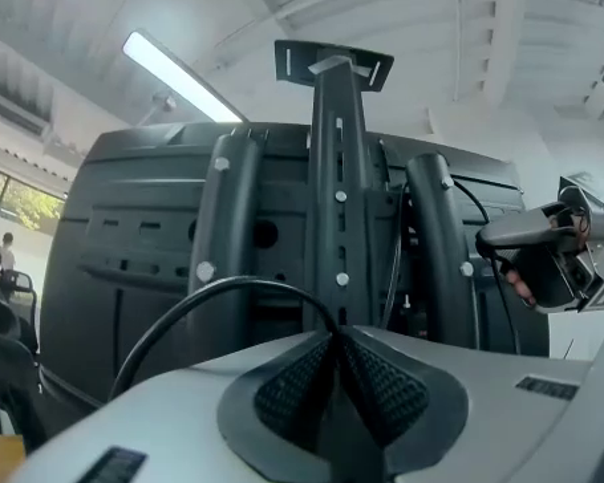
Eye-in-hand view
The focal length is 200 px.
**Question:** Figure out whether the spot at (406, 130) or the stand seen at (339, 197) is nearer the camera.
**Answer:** stand seen at (339, 197)

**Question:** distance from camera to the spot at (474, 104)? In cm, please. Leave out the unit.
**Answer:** 129.9

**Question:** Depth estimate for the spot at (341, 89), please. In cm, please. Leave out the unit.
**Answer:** 26.4

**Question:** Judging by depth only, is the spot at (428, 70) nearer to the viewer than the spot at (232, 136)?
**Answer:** no

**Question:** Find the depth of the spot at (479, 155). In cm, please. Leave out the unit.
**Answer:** 40.4

